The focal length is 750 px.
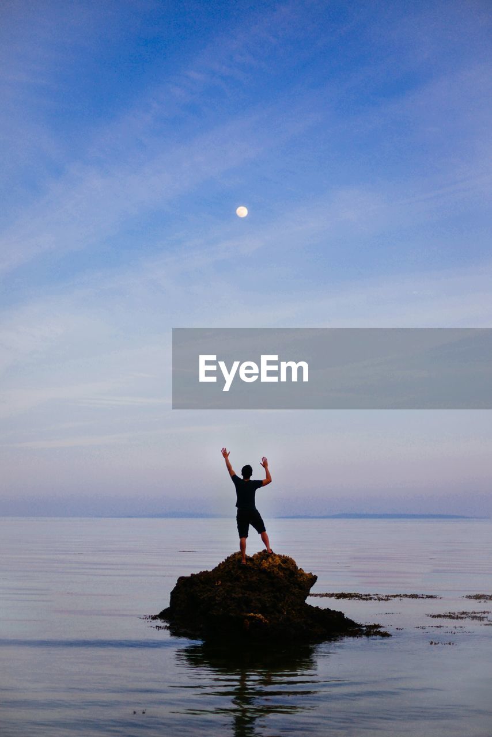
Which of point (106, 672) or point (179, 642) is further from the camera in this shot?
point (179, 642)

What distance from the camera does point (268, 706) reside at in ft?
45.3

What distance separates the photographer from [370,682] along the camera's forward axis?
1631 cm

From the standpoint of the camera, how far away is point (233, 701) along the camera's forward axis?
14.3m

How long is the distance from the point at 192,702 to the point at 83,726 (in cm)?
239

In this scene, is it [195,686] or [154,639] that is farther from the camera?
[154,639]

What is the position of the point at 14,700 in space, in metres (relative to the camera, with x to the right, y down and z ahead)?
(-4.50, 6.45, 14.53)

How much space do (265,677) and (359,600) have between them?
1503 cm

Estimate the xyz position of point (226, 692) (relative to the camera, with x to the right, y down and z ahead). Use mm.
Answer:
(-385, 6480, 14938)

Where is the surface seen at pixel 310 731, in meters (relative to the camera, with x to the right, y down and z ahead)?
(1.08, 6.04, 12.44)

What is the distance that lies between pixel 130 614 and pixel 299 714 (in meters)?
14.5

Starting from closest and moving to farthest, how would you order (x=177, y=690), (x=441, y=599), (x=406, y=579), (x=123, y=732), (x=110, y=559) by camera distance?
1. (x=123, y=732)
2. (x=177, y=690)
3. (x=441, y=599)
4. (x=406, y=579)
5. (x=110, y=559)

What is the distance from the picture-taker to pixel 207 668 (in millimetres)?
17500

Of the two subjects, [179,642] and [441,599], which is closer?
[179,642]

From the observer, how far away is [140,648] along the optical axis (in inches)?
798

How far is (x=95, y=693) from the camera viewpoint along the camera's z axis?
15.2 metres

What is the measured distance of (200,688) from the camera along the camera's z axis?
50.6 ft

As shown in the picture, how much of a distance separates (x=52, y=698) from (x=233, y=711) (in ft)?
12.5

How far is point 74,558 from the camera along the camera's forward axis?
55188 mm

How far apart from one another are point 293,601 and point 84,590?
15379 millimetres

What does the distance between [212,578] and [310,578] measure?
3086 millimetres

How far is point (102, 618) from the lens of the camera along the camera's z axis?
26062mm

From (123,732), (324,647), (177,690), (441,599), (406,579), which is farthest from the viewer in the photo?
(406,579)
